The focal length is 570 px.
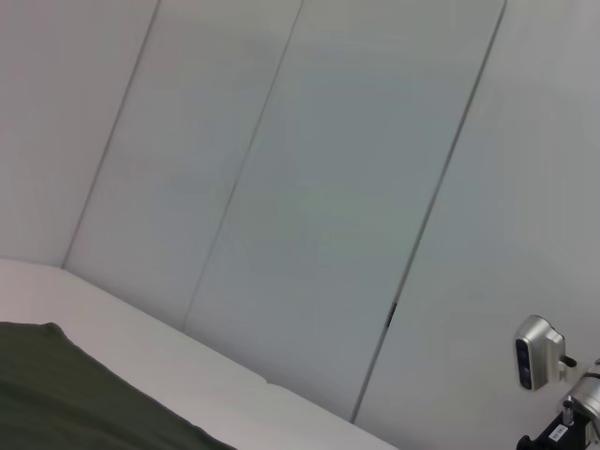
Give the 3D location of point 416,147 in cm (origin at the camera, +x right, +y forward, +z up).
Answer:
(20.5, 95.5, 13.5)

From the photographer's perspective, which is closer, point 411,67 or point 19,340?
point 19,340

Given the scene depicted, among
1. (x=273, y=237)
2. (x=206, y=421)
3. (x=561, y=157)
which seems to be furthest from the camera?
(x=273, y=237)

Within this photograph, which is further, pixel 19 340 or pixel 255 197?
pixel 255 197

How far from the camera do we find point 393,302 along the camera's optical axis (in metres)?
0.927

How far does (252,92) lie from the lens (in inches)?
43.47

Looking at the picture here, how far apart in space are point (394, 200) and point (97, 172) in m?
0.639

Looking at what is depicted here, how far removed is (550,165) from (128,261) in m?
0.789

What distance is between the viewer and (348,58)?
1.033 m

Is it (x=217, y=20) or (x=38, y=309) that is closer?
(x=38, y=309)

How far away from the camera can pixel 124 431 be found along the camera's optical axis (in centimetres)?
54.9

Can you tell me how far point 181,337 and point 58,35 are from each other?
600mm

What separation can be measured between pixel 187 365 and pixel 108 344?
122 millimetres

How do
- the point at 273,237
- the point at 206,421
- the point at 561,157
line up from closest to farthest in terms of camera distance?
the point at 206,421, the point at 561,157, the point at 273,237

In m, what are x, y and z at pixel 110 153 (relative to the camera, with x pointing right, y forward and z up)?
(-0.386, 1.210, 0.159)

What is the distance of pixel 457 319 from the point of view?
2.895 ft

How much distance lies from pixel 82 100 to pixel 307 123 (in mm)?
457

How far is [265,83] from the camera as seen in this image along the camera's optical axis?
1.095 meters

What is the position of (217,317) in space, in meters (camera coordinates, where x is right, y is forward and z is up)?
(-0.140, 1.056, -0.164)

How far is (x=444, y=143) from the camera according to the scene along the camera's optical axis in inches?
36.87

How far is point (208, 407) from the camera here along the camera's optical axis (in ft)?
2.394

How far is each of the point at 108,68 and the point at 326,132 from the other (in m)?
0.481

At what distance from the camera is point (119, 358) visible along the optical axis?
78.5 centimetres
